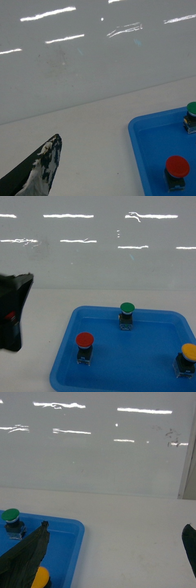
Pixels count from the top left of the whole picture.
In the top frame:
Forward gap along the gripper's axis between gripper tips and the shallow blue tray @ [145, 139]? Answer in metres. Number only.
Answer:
0.225
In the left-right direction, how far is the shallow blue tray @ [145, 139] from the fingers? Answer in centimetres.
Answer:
right 6.5
